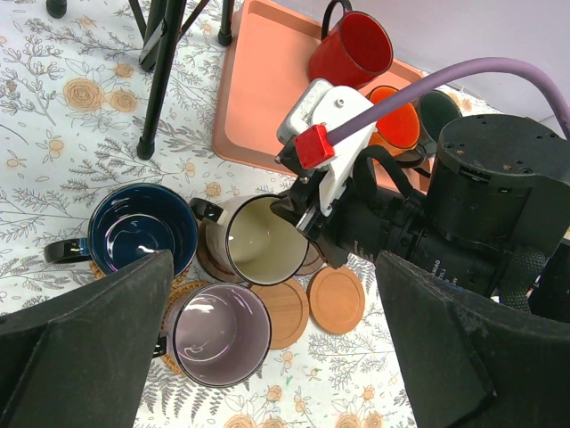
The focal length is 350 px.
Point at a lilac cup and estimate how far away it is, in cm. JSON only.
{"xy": [218, 325], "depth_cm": 36.8}
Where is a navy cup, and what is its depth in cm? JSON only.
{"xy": [143, 218], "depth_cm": 36.3}
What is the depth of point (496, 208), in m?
0.174
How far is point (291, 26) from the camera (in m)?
0.507
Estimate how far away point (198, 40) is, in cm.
45.8
